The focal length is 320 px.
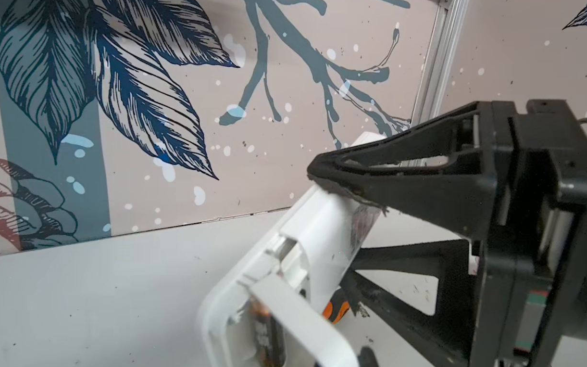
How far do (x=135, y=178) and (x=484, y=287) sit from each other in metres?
0.468

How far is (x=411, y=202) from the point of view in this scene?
10.6cm

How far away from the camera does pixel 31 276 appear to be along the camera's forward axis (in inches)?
14.79

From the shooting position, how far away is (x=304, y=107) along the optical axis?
1.847 feet

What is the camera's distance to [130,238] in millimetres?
448

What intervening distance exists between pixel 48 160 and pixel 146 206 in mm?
118

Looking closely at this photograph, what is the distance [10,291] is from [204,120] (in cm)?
26.7

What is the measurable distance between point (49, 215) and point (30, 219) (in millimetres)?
17

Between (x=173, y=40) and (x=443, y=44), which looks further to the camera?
(x=443, y=44)

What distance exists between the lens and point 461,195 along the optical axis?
0.092m

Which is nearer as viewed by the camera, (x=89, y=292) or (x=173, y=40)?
(x=89, y=292)

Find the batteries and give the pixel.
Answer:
(267, 340)

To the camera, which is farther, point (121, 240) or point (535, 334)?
point (121, 240)

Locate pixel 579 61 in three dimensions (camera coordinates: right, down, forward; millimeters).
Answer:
(433, -173, 426)

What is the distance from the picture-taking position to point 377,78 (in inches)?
24.02

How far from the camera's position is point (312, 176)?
0.143 m

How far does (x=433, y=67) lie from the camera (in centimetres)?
63.6

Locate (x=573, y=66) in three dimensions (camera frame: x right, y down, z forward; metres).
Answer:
(0.430, -0.169, 0.434)
